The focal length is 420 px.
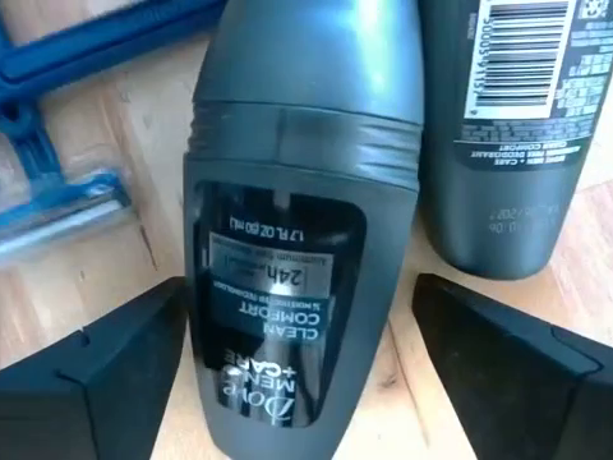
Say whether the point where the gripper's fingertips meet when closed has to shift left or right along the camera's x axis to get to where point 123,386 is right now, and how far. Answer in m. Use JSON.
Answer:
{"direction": "left", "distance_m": 0.032}

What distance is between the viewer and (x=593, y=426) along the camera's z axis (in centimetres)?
6.0

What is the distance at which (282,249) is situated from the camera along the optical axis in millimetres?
69

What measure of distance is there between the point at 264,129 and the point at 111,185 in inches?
1.98

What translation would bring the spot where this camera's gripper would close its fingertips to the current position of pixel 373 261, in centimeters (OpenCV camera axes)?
(1.0, -1.3, -3.8)

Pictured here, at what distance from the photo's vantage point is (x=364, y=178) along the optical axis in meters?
0.067

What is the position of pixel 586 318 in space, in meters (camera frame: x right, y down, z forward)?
(0.067, 0.021, 0.106)

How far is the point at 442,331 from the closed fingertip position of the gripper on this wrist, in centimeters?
3.2

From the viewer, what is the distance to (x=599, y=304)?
106 millimetres

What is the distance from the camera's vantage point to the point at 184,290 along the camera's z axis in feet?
0.316

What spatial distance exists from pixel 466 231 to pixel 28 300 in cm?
10.3

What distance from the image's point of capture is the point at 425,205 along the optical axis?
0.091m

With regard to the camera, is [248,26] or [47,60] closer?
[248,26]

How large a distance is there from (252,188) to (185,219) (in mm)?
19

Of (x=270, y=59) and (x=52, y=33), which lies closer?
(x=270, y=59)

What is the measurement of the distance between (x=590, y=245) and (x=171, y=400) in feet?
0.357

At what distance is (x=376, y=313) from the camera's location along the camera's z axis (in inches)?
3.01

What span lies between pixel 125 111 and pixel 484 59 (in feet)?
0.253

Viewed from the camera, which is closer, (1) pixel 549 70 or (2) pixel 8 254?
(1) pixel 549 70

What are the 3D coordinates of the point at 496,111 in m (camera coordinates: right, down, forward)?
(0.032, -0.020, 0.073)

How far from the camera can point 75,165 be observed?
0.096 meters

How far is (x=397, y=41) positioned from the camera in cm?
6.6

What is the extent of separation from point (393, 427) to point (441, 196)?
5.9cm

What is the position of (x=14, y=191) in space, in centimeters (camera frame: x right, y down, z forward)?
(-7.0, -0.9, 9.3)

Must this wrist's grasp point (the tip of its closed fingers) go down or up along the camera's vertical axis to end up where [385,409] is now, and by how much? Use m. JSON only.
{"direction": "down", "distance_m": 0.026}
